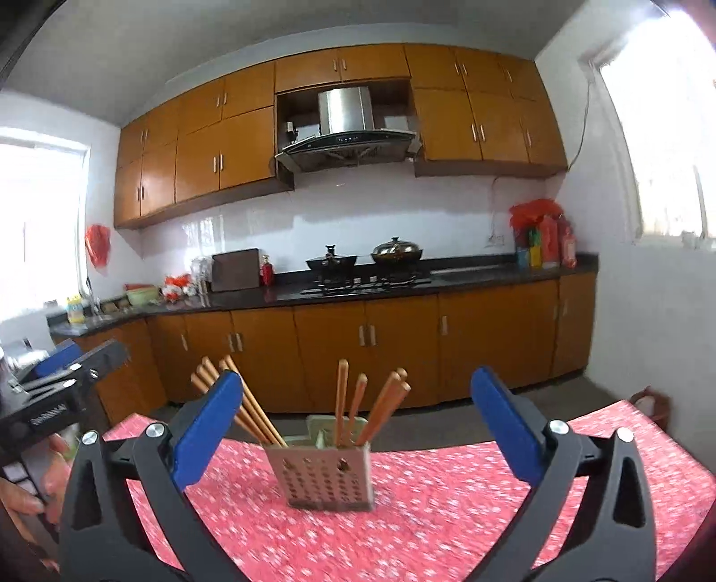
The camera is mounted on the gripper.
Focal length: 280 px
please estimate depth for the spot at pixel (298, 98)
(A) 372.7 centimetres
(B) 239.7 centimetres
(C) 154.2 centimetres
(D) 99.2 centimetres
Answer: C
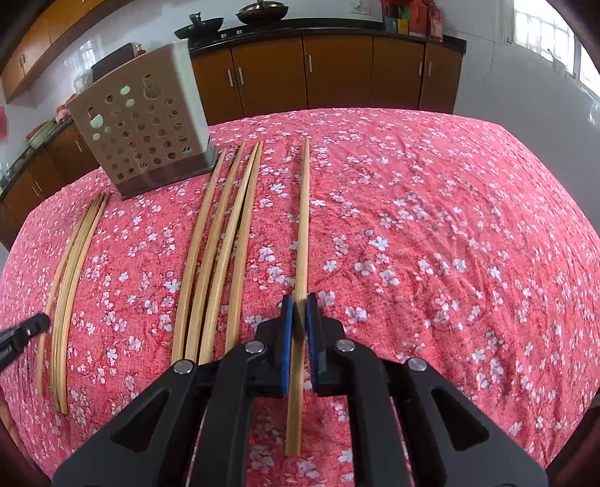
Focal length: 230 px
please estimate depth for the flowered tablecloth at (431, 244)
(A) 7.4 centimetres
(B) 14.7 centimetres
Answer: B
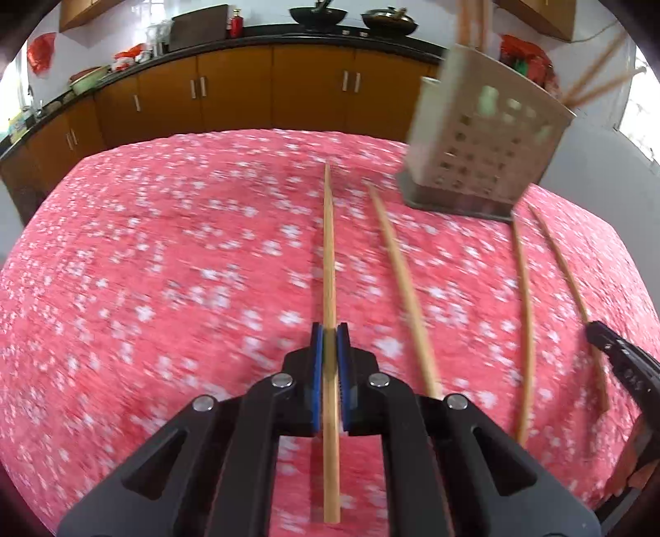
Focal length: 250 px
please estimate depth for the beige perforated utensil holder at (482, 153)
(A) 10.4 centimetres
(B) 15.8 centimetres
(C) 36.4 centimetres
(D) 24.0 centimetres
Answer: B
